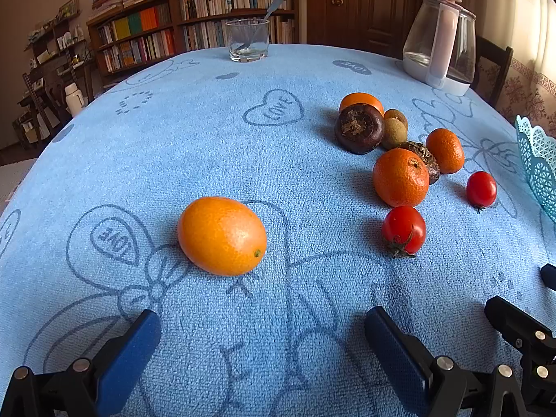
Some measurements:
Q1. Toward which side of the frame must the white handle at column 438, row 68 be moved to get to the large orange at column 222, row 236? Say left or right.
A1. left

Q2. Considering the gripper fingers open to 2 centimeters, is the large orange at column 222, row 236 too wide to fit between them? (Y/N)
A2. Y.

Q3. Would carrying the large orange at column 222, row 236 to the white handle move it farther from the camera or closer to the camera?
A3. farther

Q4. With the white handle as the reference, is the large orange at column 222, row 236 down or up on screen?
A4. down

